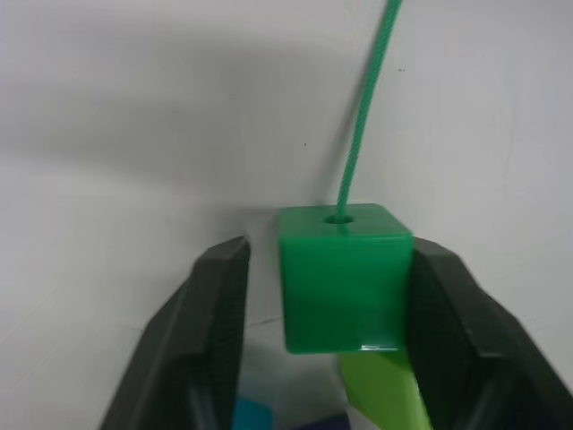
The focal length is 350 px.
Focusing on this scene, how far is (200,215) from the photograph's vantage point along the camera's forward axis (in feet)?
0.330

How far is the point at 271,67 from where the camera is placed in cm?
8.8

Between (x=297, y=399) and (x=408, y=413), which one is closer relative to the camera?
(x=408, y=413)

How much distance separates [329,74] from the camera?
0.089 meters

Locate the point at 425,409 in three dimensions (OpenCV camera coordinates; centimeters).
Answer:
(2.8, 3.9, 7.0)

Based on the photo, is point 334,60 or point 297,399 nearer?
point 334,60

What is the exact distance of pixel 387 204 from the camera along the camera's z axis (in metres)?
0.099

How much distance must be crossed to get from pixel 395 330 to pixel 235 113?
0.217ft

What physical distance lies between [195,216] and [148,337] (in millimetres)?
43

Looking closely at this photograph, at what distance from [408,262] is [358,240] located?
0.012 metres

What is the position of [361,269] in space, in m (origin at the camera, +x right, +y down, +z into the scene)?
(0.016, 0.012, 0.076)

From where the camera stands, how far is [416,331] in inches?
2.92

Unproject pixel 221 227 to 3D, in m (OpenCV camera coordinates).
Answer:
(-0.019, 0.004, 0.102)

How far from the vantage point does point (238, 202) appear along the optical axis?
100 mm

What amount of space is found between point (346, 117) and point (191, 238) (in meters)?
0.055

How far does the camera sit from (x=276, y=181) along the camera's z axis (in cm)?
9.8

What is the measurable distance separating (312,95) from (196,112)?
3.1 cm

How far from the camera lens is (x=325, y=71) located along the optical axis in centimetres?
8.8

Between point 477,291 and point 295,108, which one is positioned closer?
point 477,291

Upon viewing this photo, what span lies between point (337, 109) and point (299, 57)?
1.6cm

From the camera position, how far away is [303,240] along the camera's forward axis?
7.6cm
